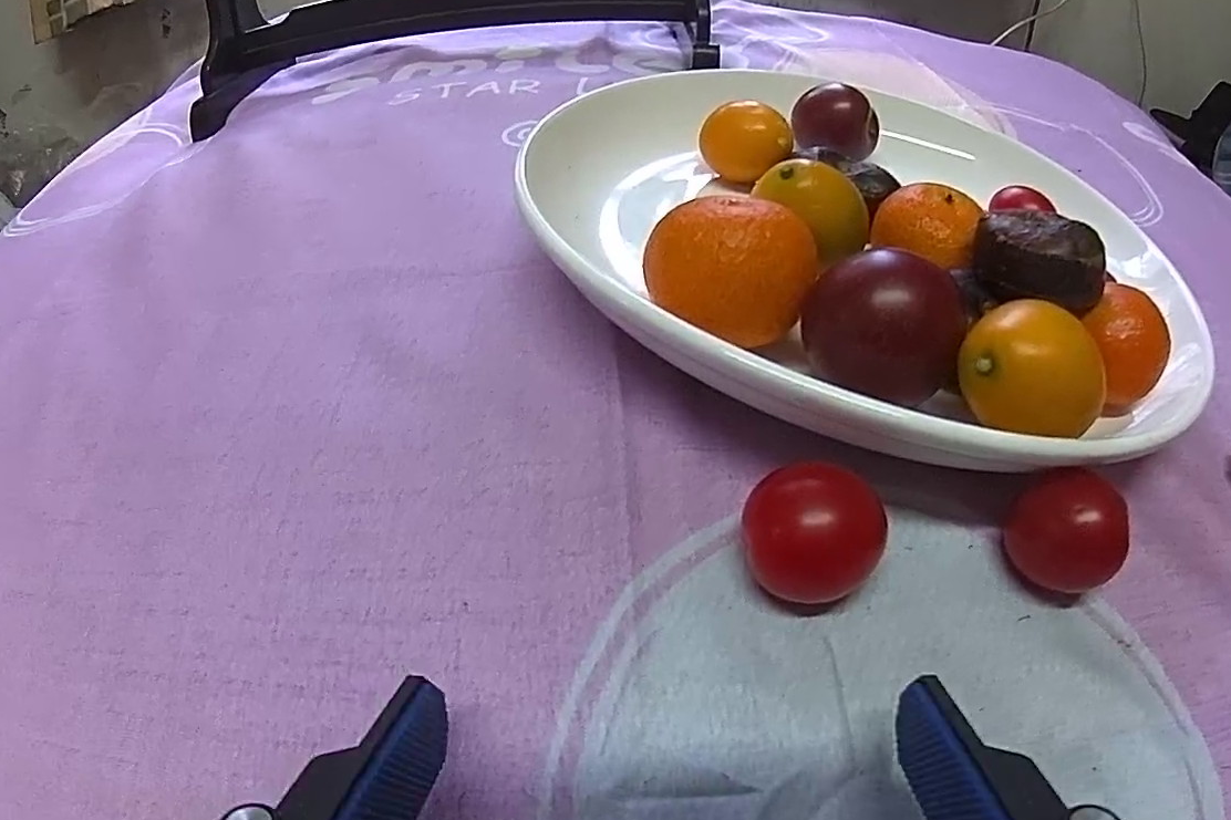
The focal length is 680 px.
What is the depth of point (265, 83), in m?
0.382
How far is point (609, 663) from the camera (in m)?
0.136
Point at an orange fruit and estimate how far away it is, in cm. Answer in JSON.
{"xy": [732, 263], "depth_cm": 15.6}
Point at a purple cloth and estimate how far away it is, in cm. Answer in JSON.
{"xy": [265, 428], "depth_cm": 16.6}
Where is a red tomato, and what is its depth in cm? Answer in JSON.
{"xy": [811, 523], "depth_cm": 13.2}
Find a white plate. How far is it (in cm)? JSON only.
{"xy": [609, 164], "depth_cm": 23.6}
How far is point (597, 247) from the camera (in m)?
0.209
